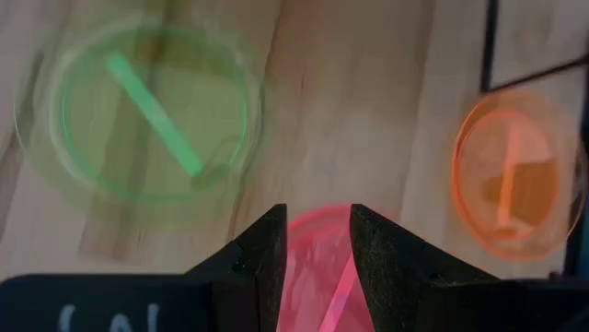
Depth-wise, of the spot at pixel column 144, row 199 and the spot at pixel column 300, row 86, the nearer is the spot at pixel column 144, row 199.
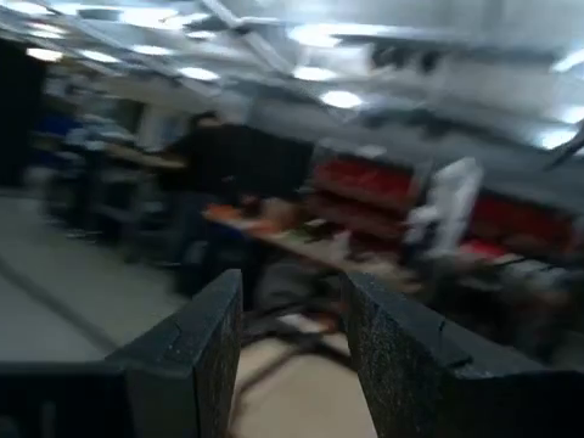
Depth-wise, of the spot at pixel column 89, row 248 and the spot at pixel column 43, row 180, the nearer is the spot at pixel column 89, row 248.
